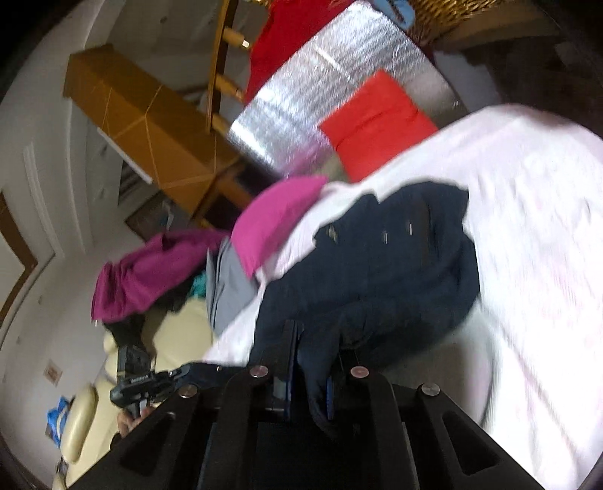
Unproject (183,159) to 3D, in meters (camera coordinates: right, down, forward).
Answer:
(-0.646, -0.559, 1.022)

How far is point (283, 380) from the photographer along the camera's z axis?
0.08 meters

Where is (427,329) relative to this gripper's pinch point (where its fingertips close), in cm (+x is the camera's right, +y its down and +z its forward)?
(11.1, 2.3, 5.6)

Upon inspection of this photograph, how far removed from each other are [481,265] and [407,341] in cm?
13.5

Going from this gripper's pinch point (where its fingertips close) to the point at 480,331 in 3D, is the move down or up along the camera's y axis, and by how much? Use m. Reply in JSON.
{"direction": "down", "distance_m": 0.029}

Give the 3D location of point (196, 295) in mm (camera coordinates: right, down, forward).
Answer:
(-493, 142, 968)

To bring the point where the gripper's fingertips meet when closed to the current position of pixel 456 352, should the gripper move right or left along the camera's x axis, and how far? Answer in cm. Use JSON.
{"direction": "right", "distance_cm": 14.2}

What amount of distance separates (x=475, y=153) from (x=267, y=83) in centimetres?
94.9

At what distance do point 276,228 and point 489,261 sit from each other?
0.64 metres

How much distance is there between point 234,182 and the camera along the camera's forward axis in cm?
112.4

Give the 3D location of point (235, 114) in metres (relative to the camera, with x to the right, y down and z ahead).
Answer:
(-0.407, -0.876, 1.107)

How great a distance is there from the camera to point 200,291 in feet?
3.16

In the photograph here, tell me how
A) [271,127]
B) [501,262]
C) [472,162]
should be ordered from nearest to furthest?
[501,262]
[472,162]
[271,127]

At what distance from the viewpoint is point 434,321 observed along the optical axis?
184 millimetres

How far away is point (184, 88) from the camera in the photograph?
2.56 m

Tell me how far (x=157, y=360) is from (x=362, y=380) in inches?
38.46

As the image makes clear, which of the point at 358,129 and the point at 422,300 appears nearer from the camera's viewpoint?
the point at 422,300

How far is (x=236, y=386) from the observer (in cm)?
7.4

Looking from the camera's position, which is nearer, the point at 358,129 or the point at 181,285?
the point at 358,129

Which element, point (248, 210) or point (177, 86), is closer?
point (248, 210)

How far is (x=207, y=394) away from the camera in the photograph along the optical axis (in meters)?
0.07

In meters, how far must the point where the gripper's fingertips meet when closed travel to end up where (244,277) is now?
0.82

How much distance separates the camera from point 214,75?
0.87 meters

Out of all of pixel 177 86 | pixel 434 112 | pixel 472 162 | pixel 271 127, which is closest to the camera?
pixel 472 162

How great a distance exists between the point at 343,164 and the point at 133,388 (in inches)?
37.70

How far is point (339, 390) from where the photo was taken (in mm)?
80

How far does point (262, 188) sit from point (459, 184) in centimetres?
107.6
